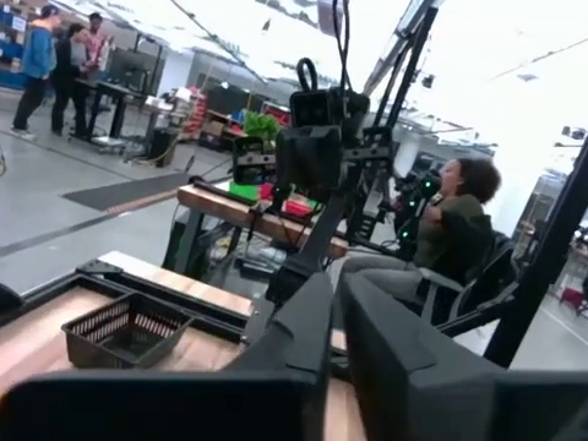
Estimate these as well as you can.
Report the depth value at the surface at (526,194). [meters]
around 4.453 meters

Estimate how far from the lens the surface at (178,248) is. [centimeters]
around 223.5 centimeters

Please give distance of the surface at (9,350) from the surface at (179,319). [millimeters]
around 233 millimeters

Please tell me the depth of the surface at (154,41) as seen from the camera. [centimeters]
around 511.9 centimeters

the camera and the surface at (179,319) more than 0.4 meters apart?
yes

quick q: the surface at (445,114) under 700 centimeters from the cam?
yes

